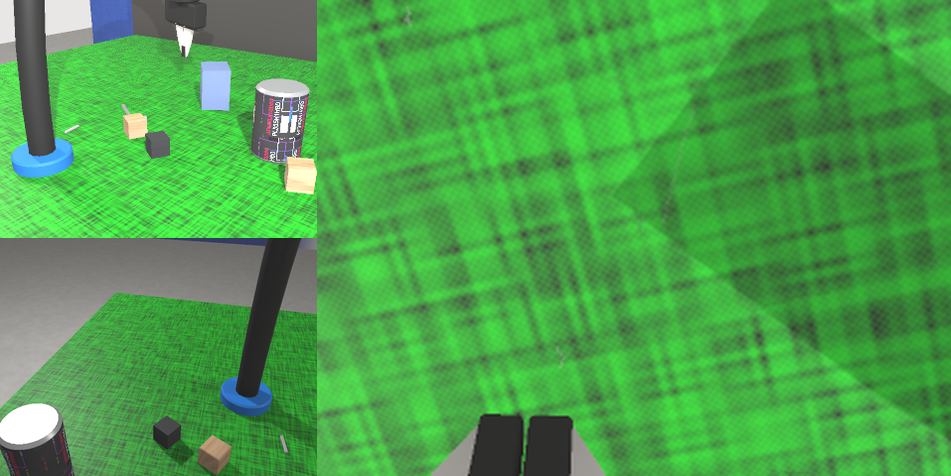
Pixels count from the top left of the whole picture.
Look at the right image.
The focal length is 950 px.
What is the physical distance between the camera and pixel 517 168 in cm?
20.9

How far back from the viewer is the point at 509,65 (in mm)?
201

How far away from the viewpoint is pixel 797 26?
19.6 cm

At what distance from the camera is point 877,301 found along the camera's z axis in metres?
0.217

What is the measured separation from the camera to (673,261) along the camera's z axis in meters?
0.215

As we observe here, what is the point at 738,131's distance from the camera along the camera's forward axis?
204 mm

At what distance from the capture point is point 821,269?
0.704 ft
